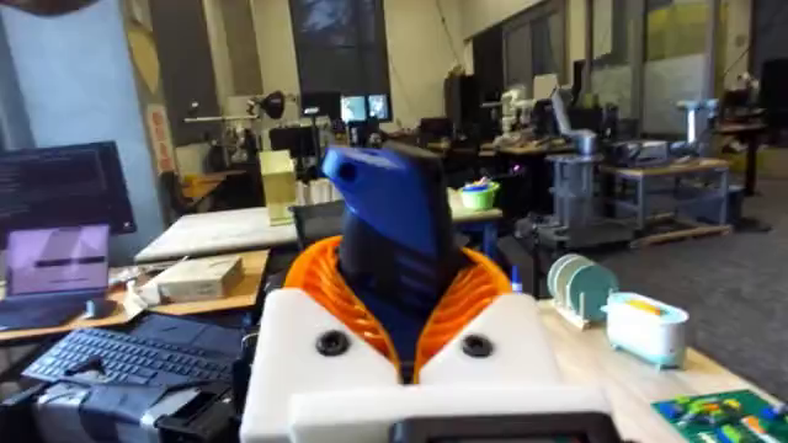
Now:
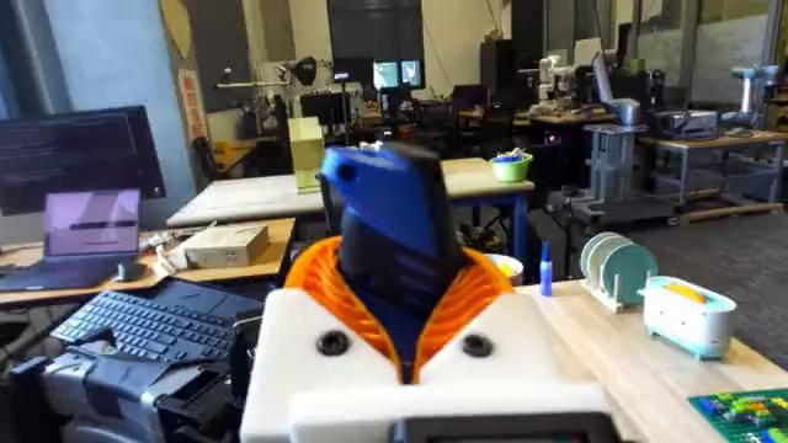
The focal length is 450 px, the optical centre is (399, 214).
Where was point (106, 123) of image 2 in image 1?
[75, 159]
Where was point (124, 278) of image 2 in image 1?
[95, 315]
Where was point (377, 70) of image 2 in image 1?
[345, 104]
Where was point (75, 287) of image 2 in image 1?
[42, 326]
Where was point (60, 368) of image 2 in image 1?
[54, 398]
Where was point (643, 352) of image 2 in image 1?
[609, 365]
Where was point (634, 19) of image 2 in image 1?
[587, 56]
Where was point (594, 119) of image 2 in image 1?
[554, 150]
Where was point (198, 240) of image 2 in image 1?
[171, 274]
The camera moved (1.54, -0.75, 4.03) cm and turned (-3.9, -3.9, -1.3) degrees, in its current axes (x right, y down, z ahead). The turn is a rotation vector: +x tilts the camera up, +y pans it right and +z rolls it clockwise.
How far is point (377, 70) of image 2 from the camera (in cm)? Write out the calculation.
Match in image 1: (345, 104)
Lens distortion: small
Corrected for the turn = (345, 104) rotated by (3.9, 3.9, 1.3) degrees = (378, 71)
Shift in x = 378 - 377 = 1 px, too small to triangulate
Estimated depth ≈ 559.8 cm
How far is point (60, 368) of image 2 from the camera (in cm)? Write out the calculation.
Match in image 1: (54, 398)
Lens distortion: small
Corrected for the turn = (54, 398) rotated by (3.9, 3.9, 1.3) degrees = (104, 349)
Shift in x = 104 - 60 = 44 px
Pixels from centre = 104 - 399 = -295 px
Depth = (focal length * move right - pixels from centre * move ahead) / shift = (450 * 1.54 - (-295) * 4.03) / 44 = (693 - (-1188.85)) / 44 = 1881.85 / 44 = 42.8 cm
